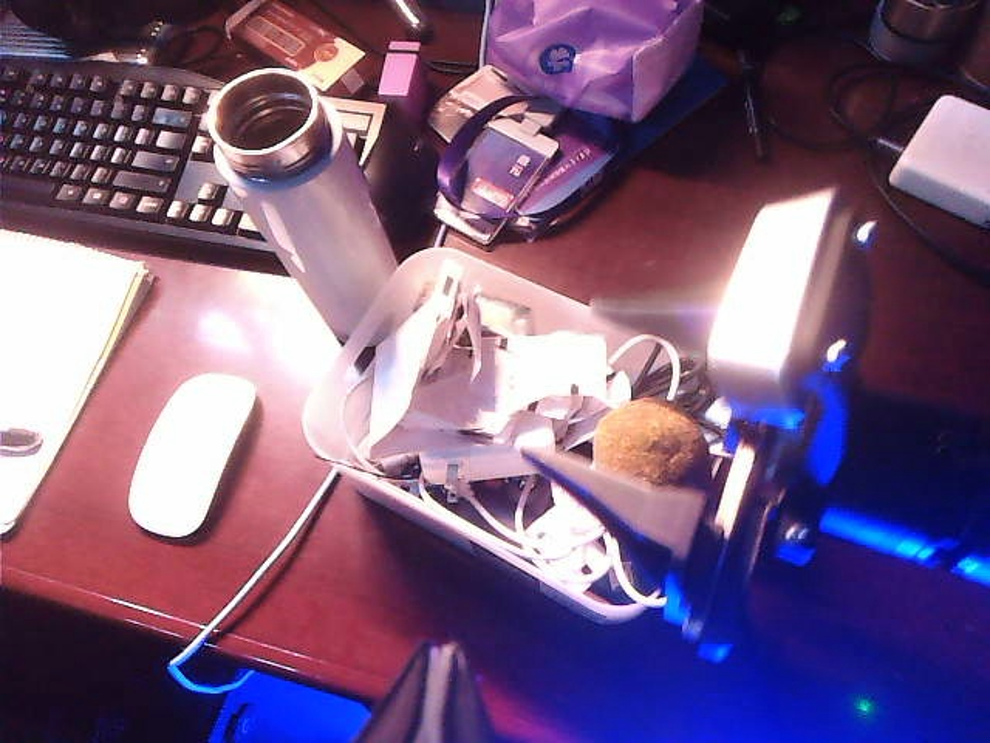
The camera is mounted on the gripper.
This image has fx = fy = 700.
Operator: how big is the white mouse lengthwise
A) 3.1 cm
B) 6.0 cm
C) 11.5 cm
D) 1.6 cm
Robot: C)
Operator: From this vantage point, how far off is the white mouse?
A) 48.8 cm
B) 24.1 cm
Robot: A)
